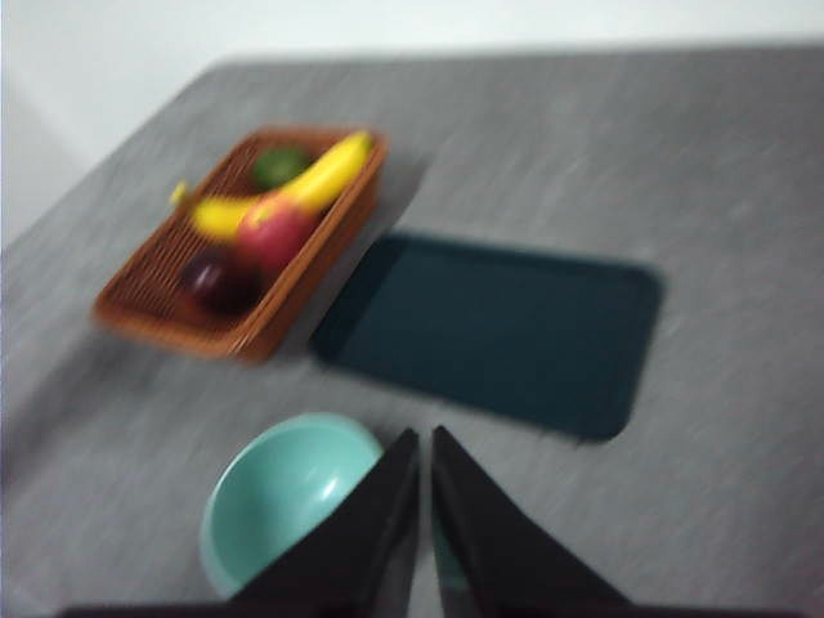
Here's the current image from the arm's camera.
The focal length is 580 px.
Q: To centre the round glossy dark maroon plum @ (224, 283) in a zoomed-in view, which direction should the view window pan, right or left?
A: Left.
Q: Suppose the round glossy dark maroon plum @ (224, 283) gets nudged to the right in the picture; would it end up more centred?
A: Yes.
